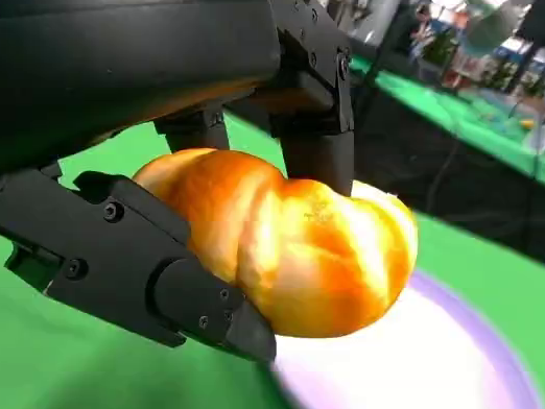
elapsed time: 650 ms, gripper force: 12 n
Input: Tell me the distance from the viewpoint to the surface at (464,314).
Output: ~33.3 cm.
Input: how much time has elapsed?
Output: 650 ms
Input: what depth is the plate seen at (440,377) at
Output: ~28.1 cm.
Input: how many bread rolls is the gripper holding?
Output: just one
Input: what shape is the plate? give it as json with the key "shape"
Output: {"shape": "round"}
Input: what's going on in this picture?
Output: a black robotic gripper is holding a shiny golden-brown bread roll over a green surface, with a white and purple plate below it.
Input: Which is nearer to the camera, would you say: the surface at (347,370) or the surface at (475,345)?
Output: The surface at (347,370).
